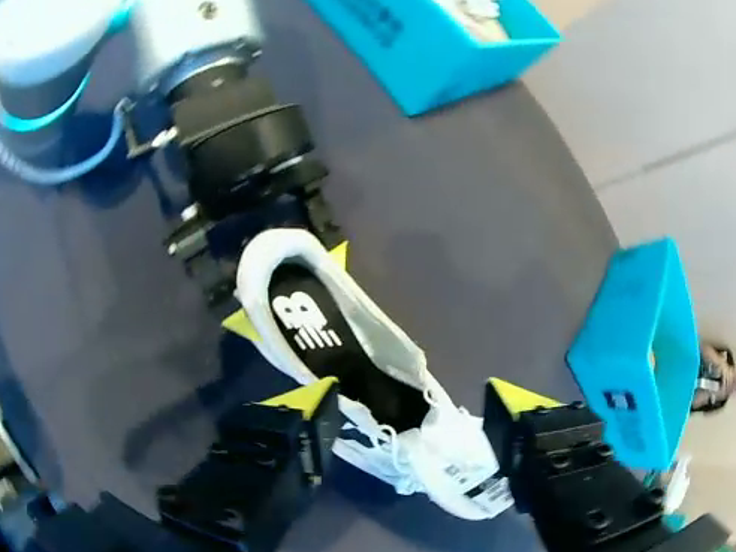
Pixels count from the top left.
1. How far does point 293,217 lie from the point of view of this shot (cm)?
It's 28.6 cm away.
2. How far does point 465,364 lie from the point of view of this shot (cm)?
It's 33.5 cm away.
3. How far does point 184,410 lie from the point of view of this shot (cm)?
It's 23.0 cm away.
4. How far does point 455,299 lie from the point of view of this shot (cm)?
It's 34.3 cm away.
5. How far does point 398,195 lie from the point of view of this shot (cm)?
It's 33.7 cm away.
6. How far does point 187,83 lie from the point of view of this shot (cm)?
It's 14.1 cm away.
